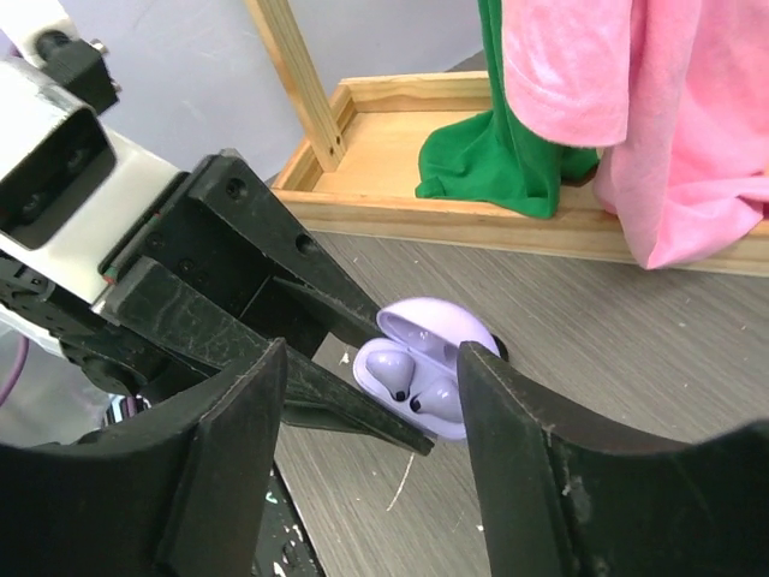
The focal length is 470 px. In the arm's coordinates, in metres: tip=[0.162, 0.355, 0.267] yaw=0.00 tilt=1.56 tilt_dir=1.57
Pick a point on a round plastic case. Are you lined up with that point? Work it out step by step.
Round plastic case: pixel (406, 369)
Spot straight below the gripper: (383, 373)
Gap right in the image ≈ 0.008 m
Gap up in the image ≈ 0.001 m
Image right, in the arm's axes = (cos(yaw), sin(yaw)) = (cos(0.00), sin(0.00)) = (1.000, 0.000)
Image up, in the arm's axes = (-sin(yaw), cos(yaw)) = (0.000, 1.000)
Move = gap right × image right + gap up × image up = 0.008 × (1.000, 0.000) + 0.001 × (0.000, 1.000) = (0.008, 0.001) m
Goal = tip + move = (0.162, 0.355) + (0.008, 0.001) = (0.170, 0.356) m
Length of the move = √(0.008² + 0.001²) = 0.008 m
Lined up (within 0.02 m)? 0.008 < 0.02, so yes
